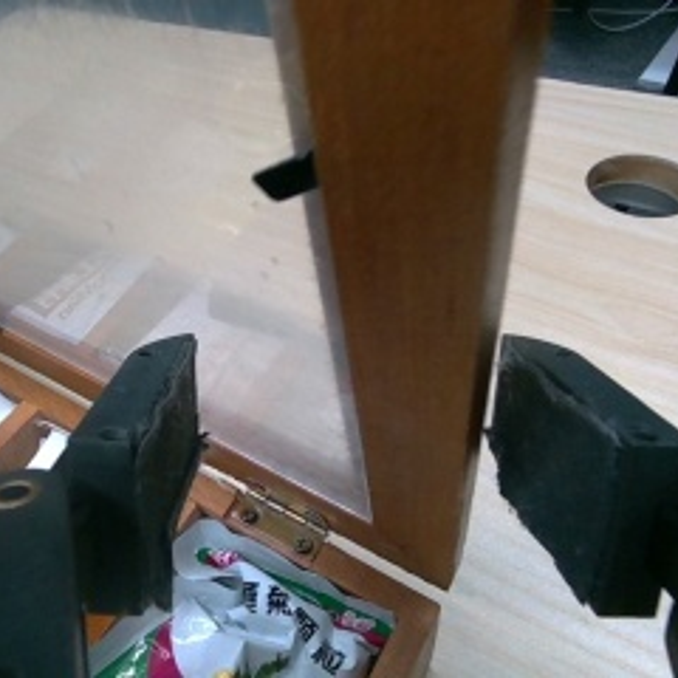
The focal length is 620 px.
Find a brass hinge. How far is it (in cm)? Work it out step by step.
Pixel: (286, 526)
Endpoints: (235, 501), (323, 545)
Apparent span = √((323 - 235)² + (545 - 501)²) = 98 px
Physical span ≈ 2.5 cm
Distance from the camera = focal length × physical span / apparent span = 620 × 2.5 / 98 = 15.8 cm
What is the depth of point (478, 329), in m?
0.063
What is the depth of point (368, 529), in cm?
14.0
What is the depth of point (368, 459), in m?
0.117
